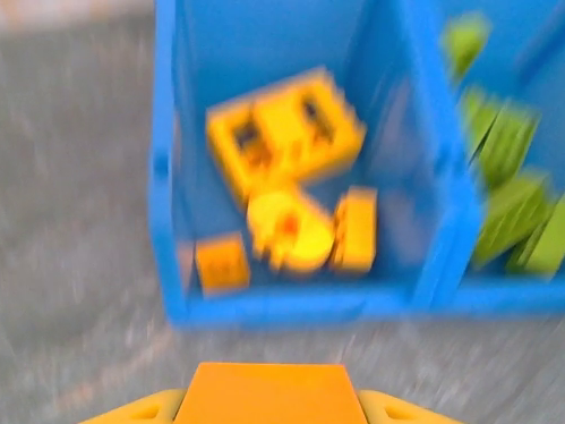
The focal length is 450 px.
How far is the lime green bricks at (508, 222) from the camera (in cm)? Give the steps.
True span: about 3.7 cm
Endpoints: (489, 195), (520, 240)
Span in the image = sqrt((520 - 489)^2 + (240 - 195)^2) = 55 px
Distance = focal length * true span / span in the image = 450 * 3.7 / 55 = 30.3 cm
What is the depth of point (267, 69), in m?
0.366
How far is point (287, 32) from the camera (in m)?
0.337
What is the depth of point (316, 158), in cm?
31.3
